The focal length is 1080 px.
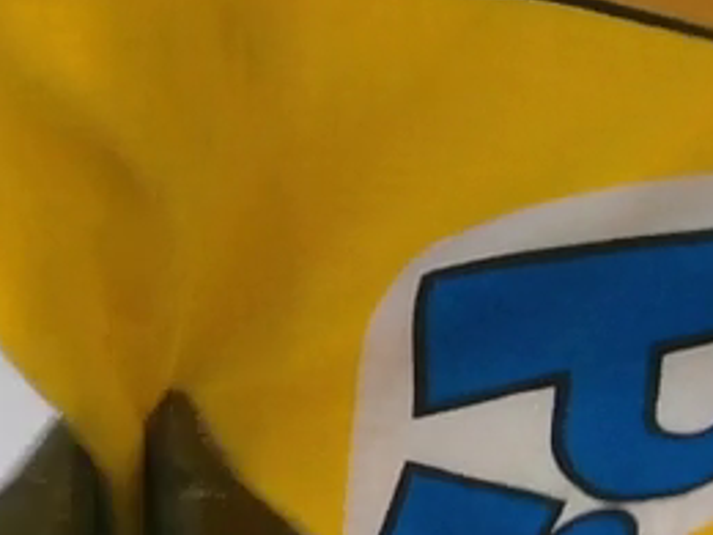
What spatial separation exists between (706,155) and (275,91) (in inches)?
2.83

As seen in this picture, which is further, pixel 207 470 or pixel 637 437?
pixel 637 437

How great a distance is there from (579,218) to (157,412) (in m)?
0.091

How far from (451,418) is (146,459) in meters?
0.102

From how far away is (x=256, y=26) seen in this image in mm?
171

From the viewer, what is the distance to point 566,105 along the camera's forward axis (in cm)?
18.4

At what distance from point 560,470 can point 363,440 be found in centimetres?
3.9

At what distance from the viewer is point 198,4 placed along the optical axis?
16.8 centimetres

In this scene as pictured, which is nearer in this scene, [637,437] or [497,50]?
[497,50]

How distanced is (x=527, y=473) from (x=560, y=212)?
0.176 feet

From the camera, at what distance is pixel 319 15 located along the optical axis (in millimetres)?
172

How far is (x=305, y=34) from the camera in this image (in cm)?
17.2

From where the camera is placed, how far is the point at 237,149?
17.6cm

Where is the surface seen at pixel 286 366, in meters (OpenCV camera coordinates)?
(-0.013, 0.018, 0.192)

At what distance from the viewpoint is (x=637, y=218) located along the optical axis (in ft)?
0.632

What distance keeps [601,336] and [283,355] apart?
0.057 m

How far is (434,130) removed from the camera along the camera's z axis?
18.3cm

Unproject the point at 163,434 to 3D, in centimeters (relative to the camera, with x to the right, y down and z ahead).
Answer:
(-2.2, 1.9, 12.0)

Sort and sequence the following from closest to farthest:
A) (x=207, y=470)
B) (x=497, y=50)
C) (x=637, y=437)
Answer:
(x=207, y=470), (x=497, y=50), (x=637, y=437)

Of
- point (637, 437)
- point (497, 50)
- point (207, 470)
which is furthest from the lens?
point (637, 437)

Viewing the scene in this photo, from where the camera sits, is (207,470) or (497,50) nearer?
(207,470)

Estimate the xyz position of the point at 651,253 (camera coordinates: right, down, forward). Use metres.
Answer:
(0.049, -0.002, 0.195)

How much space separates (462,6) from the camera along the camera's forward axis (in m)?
0.175
